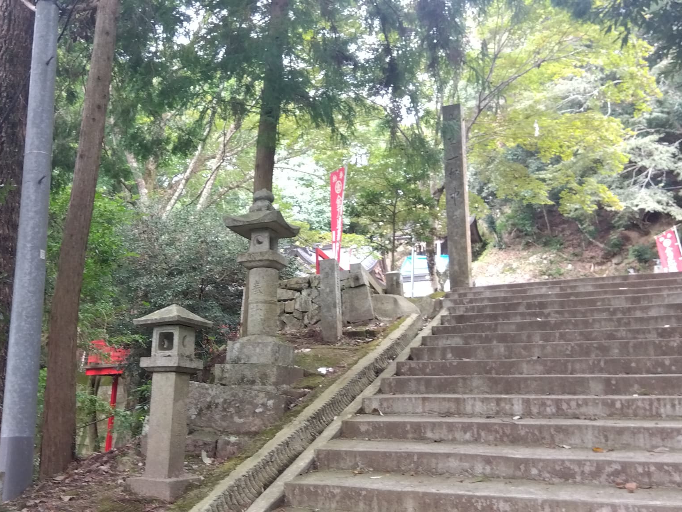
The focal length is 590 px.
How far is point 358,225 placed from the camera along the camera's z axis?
12.4 meters

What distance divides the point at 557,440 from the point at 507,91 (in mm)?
11537

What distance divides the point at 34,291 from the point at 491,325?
5.23m

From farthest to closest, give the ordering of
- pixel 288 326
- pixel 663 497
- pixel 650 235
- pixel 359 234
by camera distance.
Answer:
pixel 650 235 > pixel 359 234 > pixel 288 326 > pixel 663 497

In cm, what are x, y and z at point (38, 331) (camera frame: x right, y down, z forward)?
(-238, 59, 453)

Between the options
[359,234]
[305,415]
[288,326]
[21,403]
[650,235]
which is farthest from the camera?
[650,235]

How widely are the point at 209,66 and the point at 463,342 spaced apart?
186 inches

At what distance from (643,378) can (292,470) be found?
9.98ft

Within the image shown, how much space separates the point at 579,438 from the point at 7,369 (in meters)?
4.27

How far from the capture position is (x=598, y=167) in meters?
20.6

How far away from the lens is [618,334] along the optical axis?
21.2ft

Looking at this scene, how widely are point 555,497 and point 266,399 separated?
2559 mm

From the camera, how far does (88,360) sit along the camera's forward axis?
36.1 feet

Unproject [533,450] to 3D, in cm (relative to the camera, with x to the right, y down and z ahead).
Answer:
(138, 140, 431)

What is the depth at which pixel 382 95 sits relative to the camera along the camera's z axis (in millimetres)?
8693

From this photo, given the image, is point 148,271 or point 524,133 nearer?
point 148,271

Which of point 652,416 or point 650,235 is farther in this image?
point 650,235

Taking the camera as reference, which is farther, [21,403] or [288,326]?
[288,326]

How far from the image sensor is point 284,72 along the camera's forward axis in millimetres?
7242

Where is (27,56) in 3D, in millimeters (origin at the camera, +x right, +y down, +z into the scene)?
(-3926, -2495, 7209)

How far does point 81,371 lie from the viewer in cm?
1122

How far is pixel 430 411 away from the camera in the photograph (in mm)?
5319

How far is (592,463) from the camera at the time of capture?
3.90m
